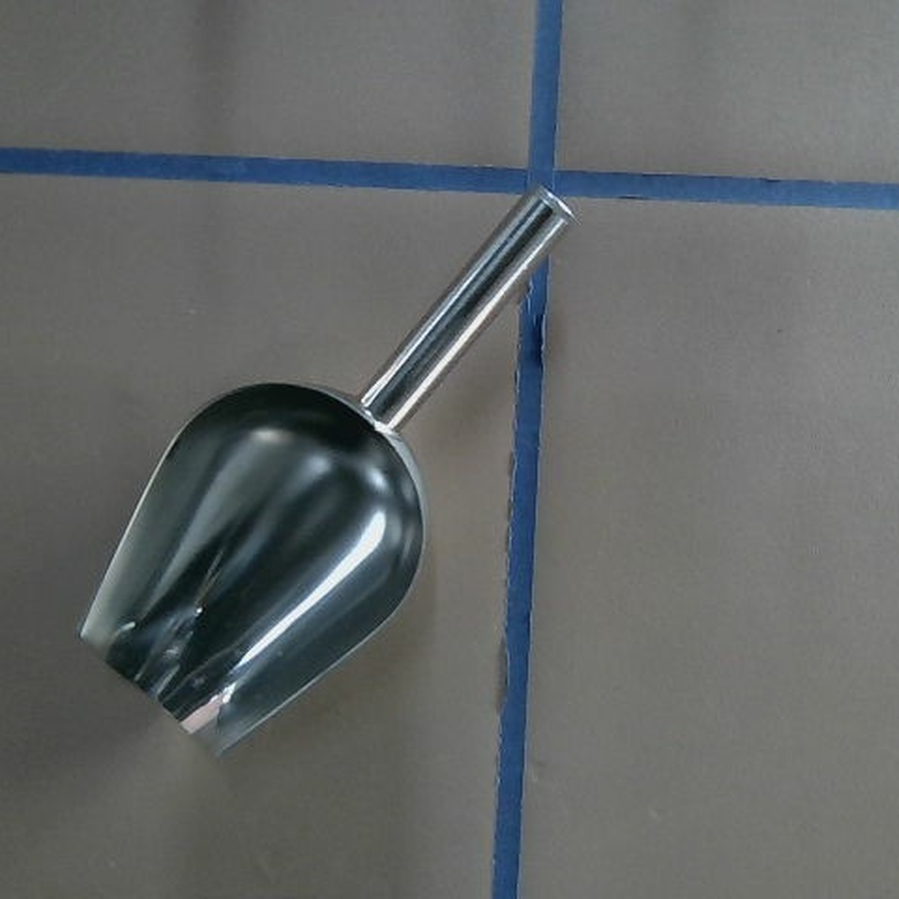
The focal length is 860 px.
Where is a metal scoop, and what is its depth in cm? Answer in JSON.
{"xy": [272, 544], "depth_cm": 30.8}
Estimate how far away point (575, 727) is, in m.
0.345
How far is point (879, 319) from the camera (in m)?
0.343
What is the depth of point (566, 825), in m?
0.345
